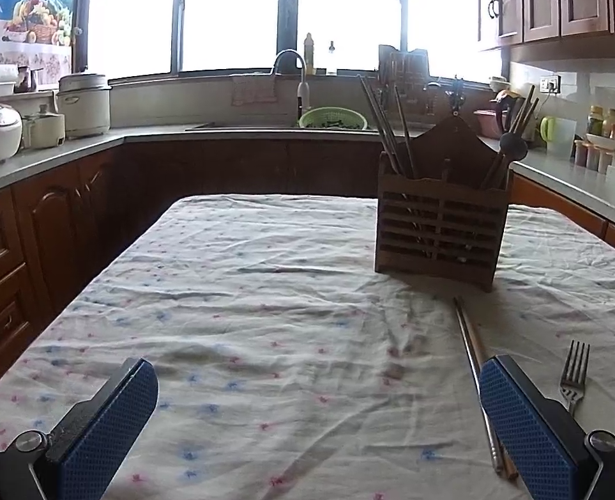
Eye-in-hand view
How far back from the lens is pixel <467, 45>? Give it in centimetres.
192.5 cm
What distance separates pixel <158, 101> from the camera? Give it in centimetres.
198.8 cm
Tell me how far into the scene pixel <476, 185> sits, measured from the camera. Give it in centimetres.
42.9 cm
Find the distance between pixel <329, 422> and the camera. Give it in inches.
9.4 in
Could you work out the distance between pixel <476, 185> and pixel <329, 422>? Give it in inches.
12.8 in
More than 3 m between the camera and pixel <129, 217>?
no
